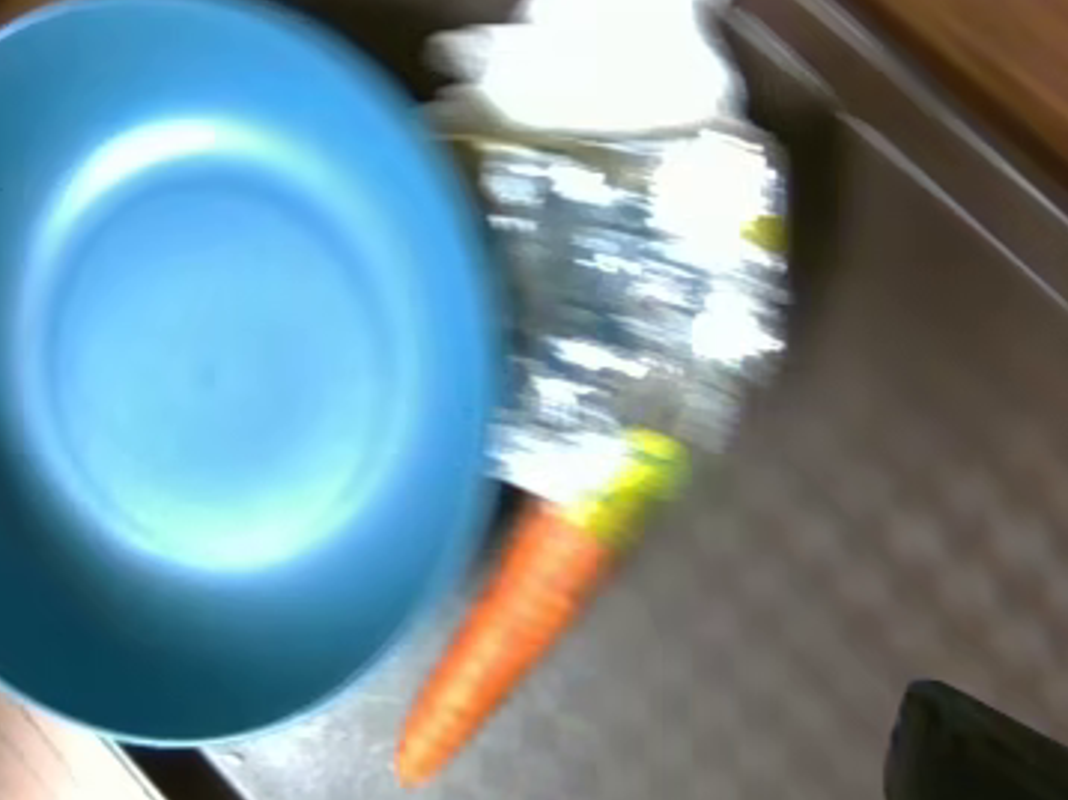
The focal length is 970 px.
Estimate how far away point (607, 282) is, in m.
0.235
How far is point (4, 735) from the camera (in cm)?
34.3
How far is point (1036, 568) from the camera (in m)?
0.245
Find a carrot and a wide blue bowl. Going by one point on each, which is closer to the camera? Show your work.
Carrot: at (562, 547), depth ≈ 25.2 cm
Wide blue bowl: at (171, 353), depth ≈ 30.3 cm
Compare the depths: 25.2 < 30.3
Closer: carrot
